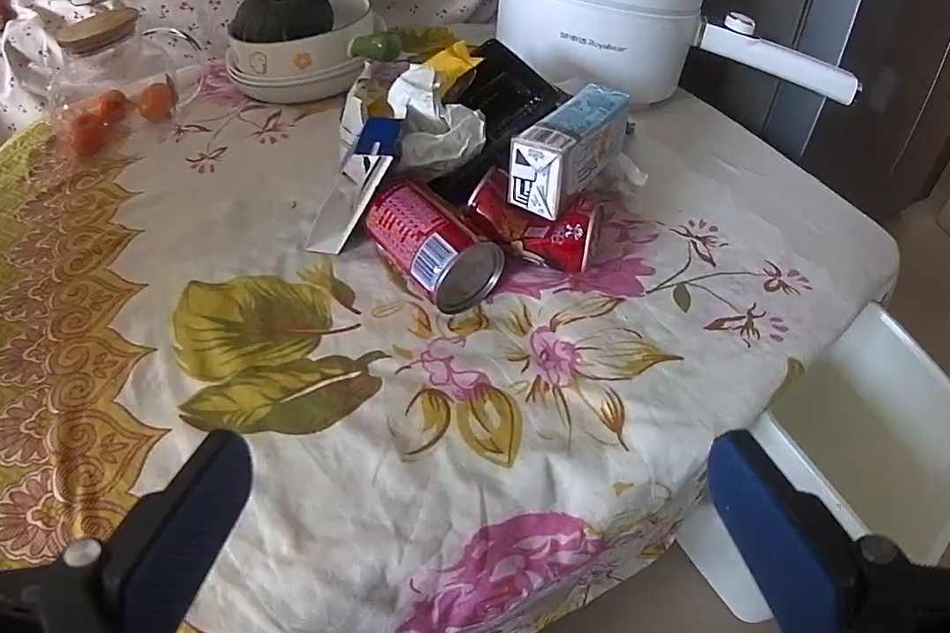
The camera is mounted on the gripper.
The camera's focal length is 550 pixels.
> Before I go further, how long is the red can @ <415, 231>?
90 mm.
> What does the red can @ <415, 231> measure across?
45 mm.
> Of the red can @ <415, 231> and the squash @ <287, 11>, which is a longer way from the camera?
The squash.
